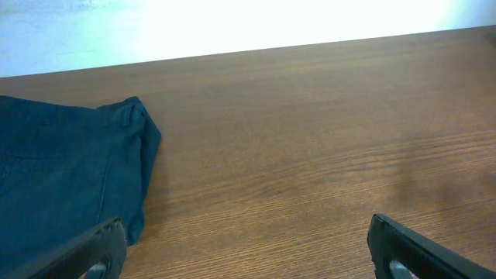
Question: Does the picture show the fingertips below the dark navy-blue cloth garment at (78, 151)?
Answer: Yes.

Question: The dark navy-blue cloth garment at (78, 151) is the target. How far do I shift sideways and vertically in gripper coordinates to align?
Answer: 19.7 cm left, 6.7 cm down.

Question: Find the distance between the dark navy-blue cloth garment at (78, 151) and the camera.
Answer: 28.9 cm.

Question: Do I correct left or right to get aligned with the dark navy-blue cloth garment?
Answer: Left.

